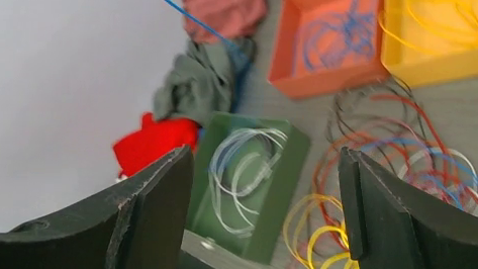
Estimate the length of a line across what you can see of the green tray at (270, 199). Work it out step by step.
Real size ~ 20.7 cm
Opposite edges: (220, 246), (263, 119)
Apparent size = sqrt((263 - 220)**2 + (246 - 119)**2) = 134 px
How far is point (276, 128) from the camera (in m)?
0.625
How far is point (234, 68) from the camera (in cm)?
74.0
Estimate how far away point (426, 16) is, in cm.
56.9
